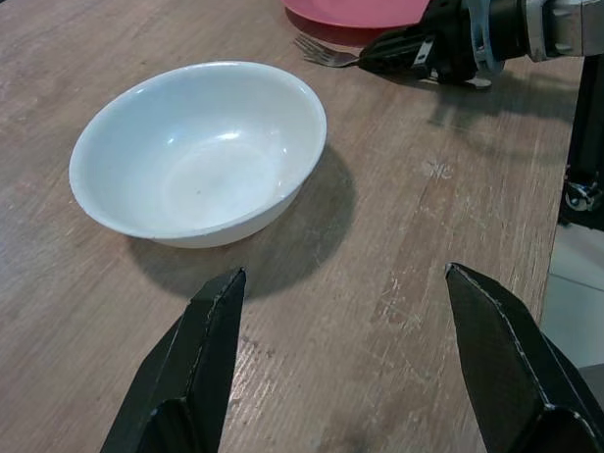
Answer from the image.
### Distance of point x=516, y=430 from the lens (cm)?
The camera is 7.0 centimetres from point x=516, y=430.

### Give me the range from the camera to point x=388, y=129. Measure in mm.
Its depth is about 296 millimetres.

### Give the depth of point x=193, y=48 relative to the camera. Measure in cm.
39.8 centimetres, roughly.

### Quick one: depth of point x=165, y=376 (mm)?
I'd say 68 millimetres.

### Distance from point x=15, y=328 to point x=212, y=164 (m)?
Best guess: 0.152 metres.

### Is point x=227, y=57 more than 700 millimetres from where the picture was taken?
no

